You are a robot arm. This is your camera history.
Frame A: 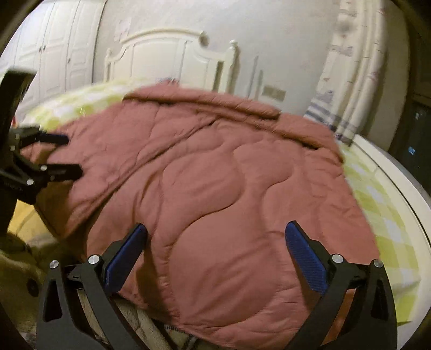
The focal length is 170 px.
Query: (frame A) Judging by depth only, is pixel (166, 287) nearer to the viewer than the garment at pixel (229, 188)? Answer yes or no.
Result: Yes
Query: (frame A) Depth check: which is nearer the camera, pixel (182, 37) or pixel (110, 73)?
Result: pixel (182, 37)
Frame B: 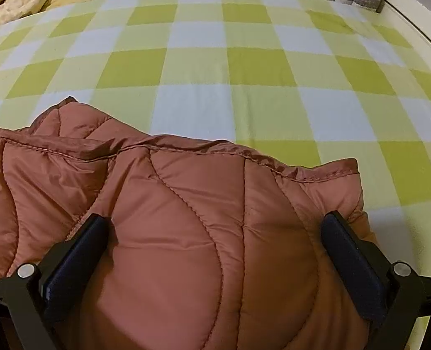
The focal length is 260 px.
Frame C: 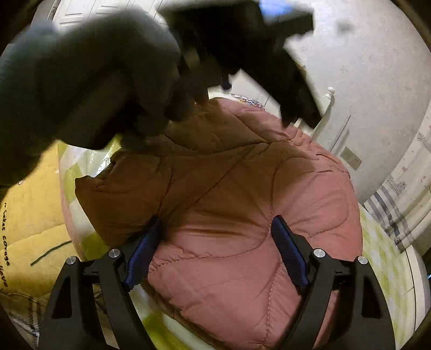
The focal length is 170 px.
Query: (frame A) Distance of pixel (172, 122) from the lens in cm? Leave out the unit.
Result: 23.8
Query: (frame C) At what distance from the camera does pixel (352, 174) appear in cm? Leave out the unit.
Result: 97.3
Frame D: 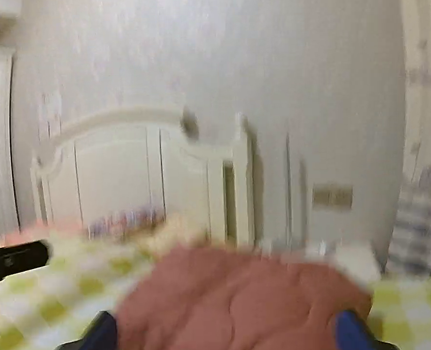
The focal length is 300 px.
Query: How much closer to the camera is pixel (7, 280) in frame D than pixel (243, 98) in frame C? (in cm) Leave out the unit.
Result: 59.5
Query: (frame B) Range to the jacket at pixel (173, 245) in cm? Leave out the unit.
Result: 10.8
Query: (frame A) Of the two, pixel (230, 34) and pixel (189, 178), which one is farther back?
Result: pixel (230, 34)
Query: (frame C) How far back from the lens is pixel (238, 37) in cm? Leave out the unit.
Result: 7.2
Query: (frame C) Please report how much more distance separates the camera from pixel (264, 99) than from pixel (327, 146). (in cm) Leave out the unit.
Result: 19.4
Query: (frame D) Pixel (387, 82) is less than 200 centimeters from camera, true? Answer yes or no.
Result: Yes
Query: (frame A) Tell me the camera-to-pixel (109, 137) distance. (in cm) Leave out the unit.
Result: 17.9
